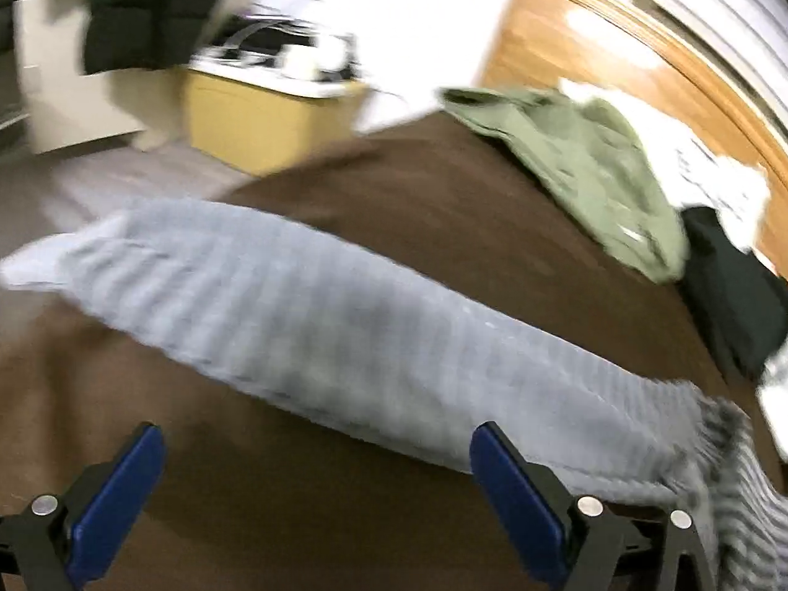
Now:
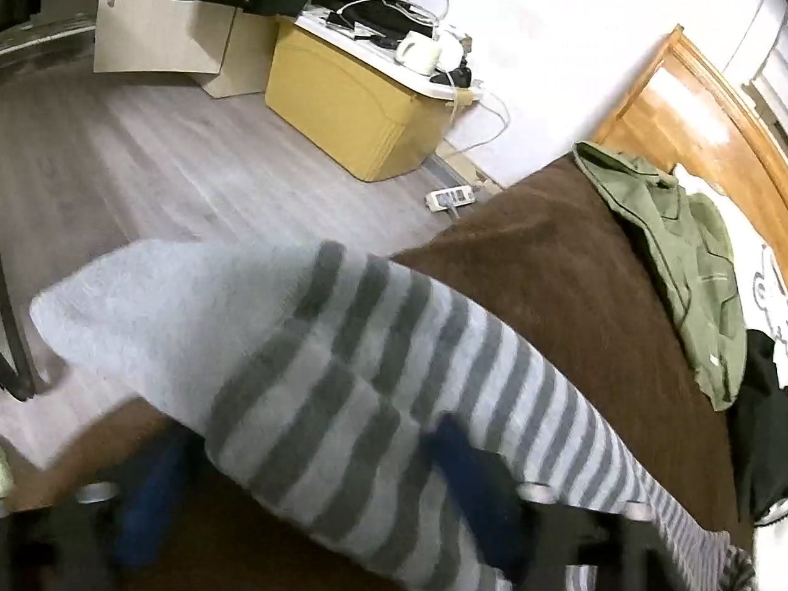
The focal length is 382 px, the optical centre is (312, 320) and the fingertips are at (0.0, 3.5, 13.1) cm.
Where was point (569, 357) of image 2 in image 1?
[375, 235]
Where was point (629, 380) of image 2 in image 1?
[474, 251]
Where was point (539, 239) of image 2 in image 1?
[353, 166]
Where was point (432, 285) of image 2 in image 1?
[214, 205]
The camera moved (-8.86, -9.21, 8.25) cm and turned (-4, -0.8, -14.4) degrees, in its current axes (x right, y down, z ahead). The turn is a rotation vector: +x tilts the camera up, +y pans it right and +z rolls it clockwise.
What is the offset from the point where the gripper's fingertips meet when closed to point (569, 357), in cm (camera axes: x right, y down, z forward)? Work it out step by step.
Match in image 1: (375, 235)
Lens distortion: too large to triangulate
Depth by eye ≈ 19.1 cm
Right of the camera ≈ 15.5 cm
Down from the camera ≈ 2.2 cm
Offset = (right, down, depth) − fingertips = (15.5, 2.2, 19.1) − (0.0, 3.5, 13.1) = (15.5, -1.3, 6.0) cm
Between the fingers? no
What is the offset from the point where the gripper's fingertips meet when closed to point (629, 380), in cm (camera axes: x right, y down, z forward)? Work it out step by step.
Match in image 1: (474, 251)
Lens distortion: too large to triangulate
Depth by eye ≈ 21.5 cm
Right of the camera ≈ 24.3 cm
Down from the camera ≈ 4.6 cm
Offset = (right, down, depth) − fingertips = (24.3, 4.6, 21.5) − (0.0, 3.5, 13.1) = (24.3, 1.1, 8.4) cm
Between the fingers? no
